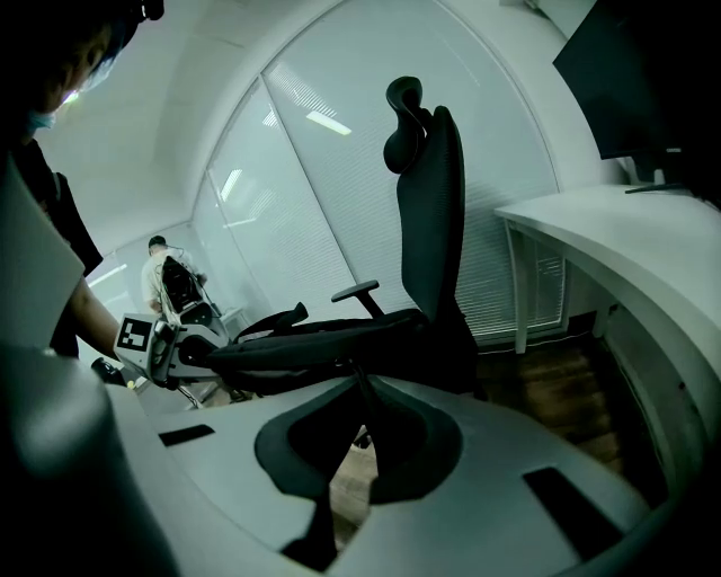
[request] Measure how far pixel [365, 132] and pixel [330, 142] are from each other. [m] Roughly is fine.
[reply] 0.21
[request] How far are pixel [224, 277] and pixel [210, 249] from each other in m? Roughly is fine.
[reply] 0.44
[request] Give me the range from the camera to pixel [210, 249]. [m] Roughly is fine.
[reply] 1.78
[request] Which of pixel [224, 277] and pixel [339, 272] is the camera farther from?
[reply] pixel [224, 277]
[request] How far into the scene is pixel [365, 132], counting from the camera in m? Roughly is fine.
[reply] 0.69
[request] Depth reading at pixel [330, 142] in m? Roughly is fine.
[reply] 0.78
